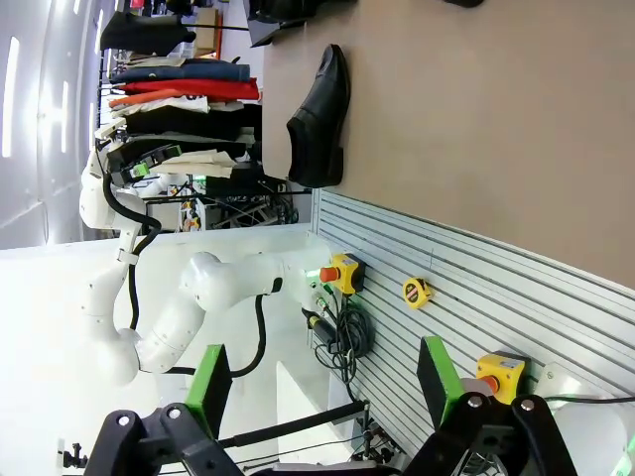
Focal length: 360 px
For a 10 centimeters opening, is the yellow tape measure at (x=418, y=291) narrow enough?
yes
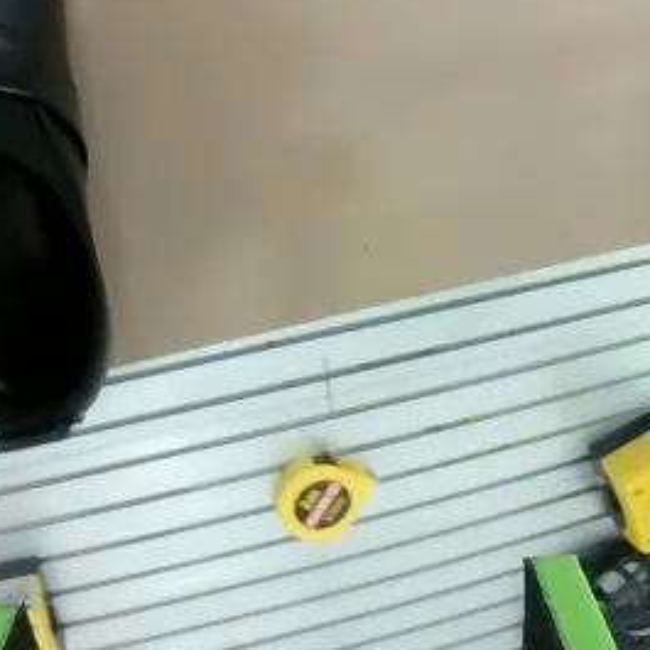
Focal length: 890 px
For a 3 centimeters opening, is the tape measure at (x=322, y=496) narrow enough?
no
